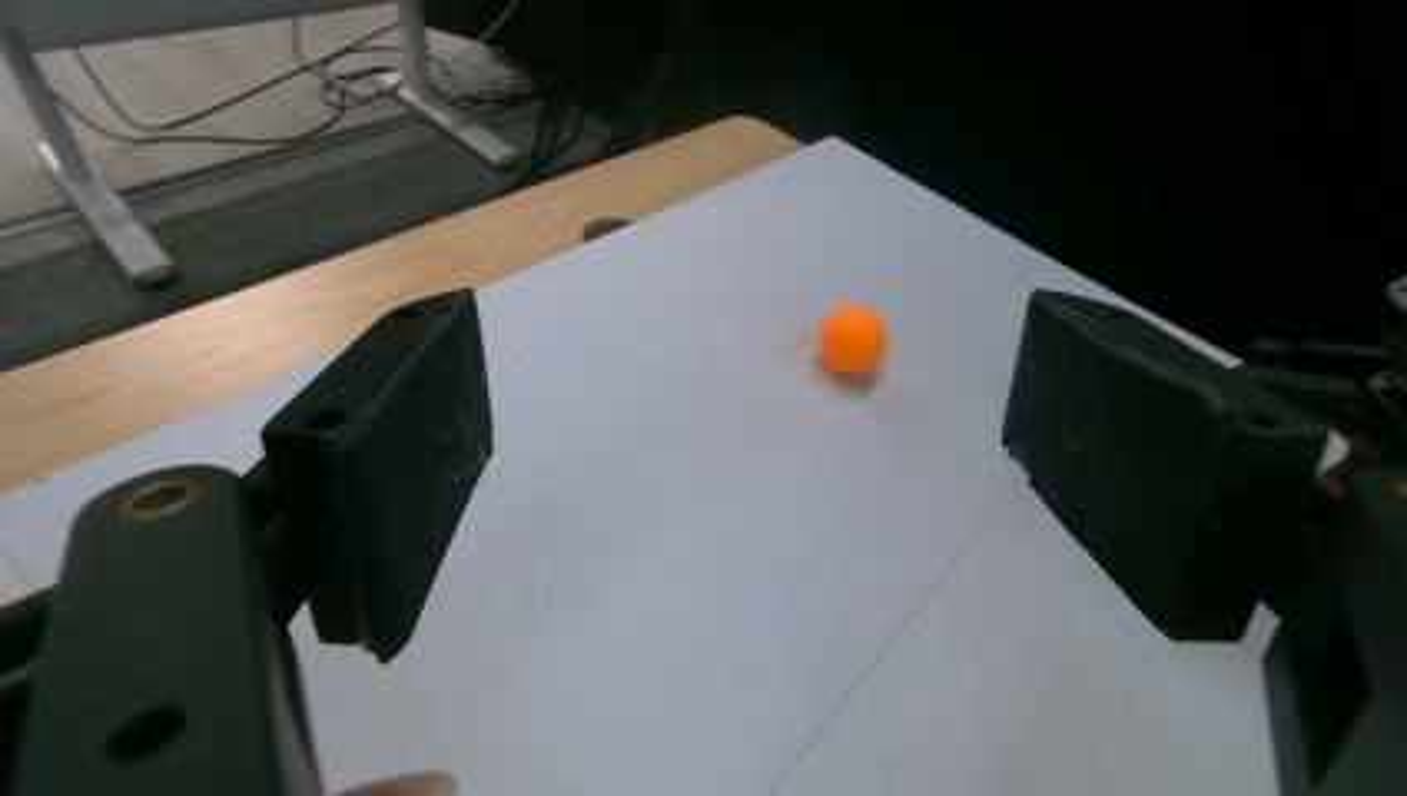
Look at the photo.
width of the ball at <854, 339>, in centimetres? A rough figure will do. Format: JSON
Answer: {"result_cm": 4}
